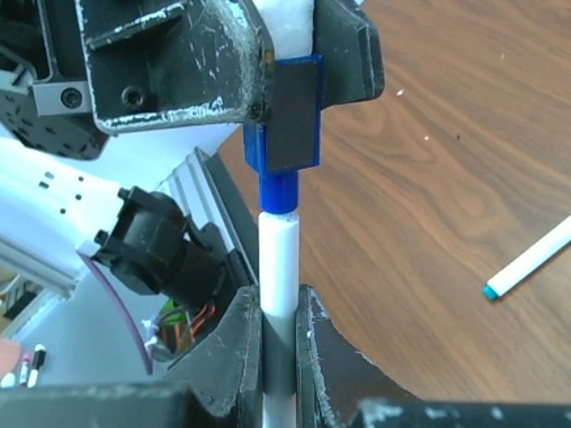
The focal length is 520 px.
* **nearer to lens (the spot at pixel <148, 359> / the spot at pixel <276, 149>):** the spot at pixel <276, 149>
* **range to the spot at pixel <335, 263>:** 0.482 metres
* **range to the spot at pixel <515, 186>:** 0.401 metres
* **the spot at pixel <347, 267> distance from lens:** 0.470 metres
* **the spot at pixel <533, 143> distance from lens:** 0.413 metres
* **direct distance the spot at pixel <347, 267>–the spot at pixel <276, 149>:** 0.378 metres
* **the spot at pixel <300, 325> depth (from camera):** 0.110 metres
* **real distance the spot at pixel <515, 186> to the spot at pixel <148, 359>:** 0.405 metres
